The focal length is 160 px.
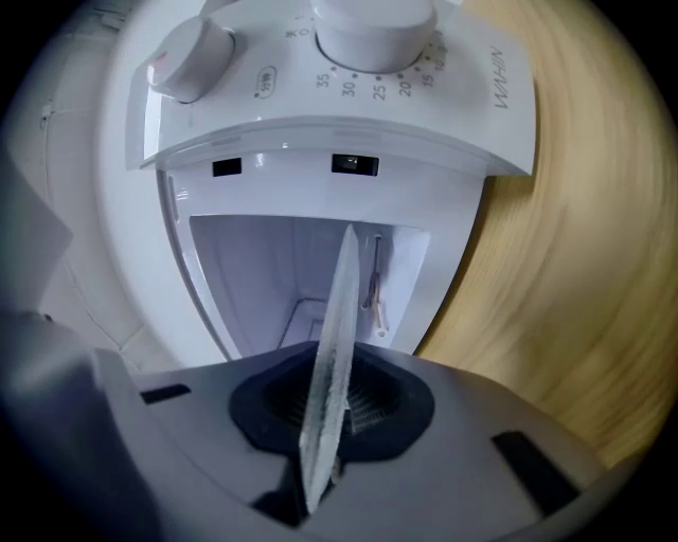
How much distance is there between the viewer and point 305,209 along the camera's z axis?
0.09 meters

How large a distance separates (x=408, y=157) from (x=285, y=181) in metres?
0.07

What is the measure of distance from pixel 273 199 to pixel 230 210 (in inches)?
1.34

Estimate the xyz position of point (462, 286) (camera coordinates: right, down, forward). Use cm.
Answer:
(10.5, 1.6, 11.5)

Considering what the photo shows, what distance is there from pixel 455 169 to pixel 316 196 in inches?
3.14

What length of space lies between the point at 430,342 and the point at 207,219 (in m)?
0.24

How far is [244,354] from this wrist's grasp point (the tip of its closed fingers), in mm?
162

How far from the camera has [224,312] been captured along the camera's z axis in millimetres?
148

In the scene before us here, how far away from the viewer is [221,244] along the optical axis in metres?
0.14

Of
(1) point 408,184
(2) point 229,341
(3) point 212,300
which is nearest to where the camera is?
(1) point 408,184

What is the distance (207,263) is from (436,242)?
7.22 inches

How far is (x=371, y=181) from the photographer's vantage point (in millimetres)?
78

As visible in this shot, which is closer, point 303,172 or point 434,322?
point 303,172

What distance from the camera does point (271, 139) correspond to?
0.07 meters

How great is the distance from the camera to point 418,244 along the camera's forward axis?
0.11m

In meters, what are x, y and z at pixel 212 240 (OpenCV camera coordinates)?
(-0.113, -0.024, 0.121)

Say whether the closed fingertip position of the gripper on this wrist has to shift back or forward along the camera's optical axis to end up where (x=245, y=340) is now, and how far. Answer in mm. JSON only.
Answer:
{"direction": "forward", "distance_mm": 84}

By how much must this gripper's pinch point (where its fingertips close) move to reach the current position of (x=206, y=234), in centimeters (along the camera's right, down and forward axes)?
(-10.6, -8.1, 0.7)

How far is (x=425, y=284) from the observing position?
108 millimetres

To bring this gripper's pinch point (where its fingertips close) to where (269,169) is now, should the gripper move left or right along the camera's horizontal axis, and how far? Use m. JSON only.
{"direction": "left", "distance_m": 0.032}

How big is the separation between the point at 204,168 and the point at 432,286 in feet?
0.59

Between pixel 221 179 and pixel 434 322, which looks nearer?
pixel 221 179

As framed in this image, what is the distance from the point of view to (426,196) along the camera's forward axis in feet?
0.26

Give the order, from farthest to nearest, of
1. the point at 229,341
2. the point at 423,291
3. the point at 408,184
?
the point at 229,341 > the point at 423,291 > the point at 408,184

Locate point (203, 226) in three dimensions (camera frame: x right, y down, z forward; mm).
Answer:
(-112, -35, 108)

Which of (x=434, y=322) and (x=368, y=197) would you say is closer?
(x=368, y=197)

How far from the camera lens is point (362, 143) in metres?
0.07
